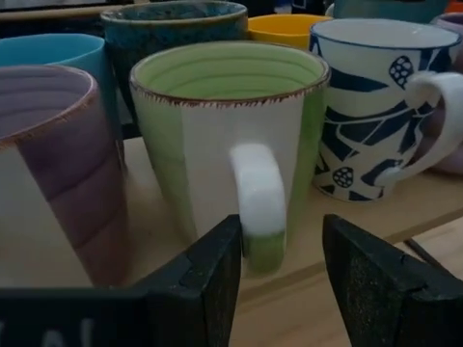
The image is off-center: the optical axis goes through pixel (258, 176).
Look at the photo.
camera frame is x right, y down, z forward. where is the white handle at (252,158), in inches? (-0.1, -0.3, 4.4)
